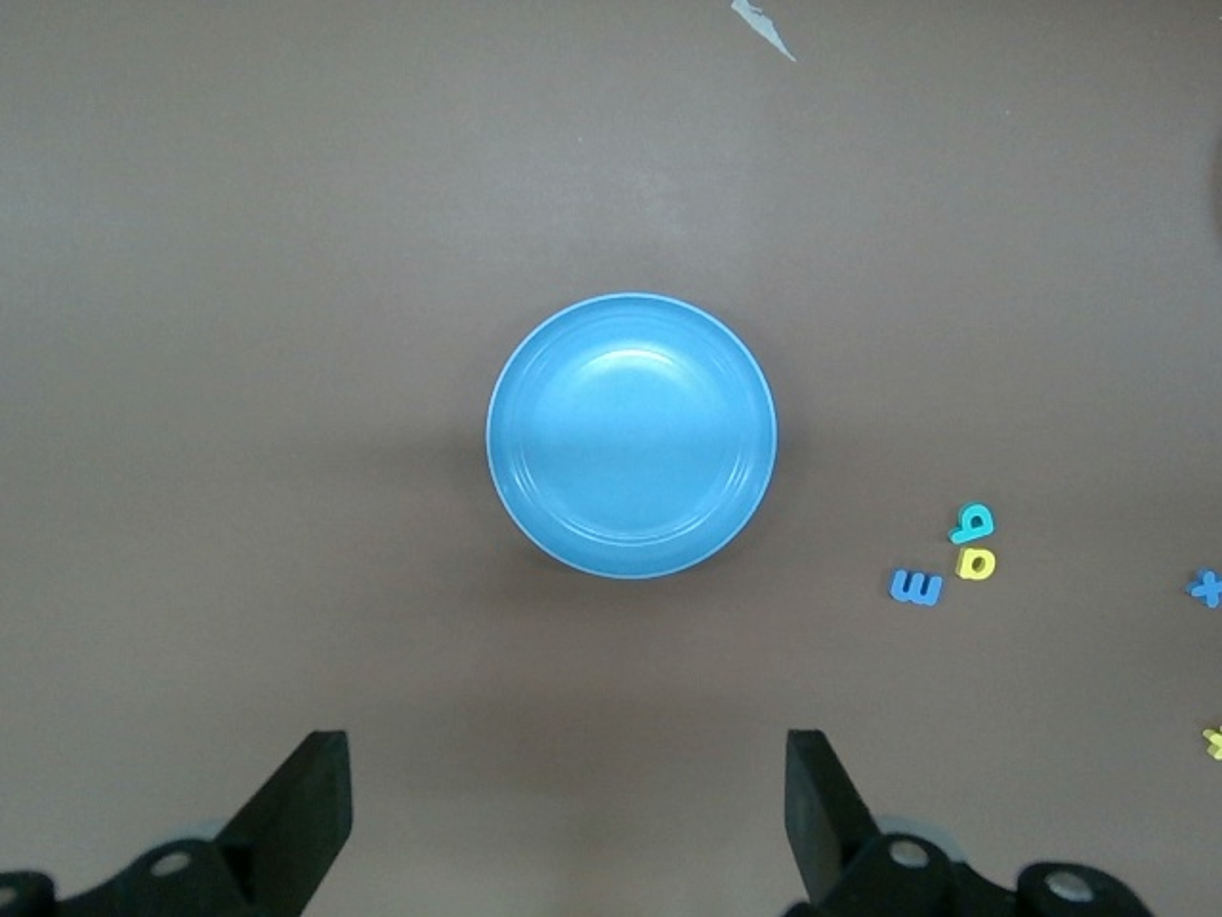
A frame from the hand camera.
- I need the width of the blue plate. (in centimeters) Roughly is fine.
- 20cm, roughly.
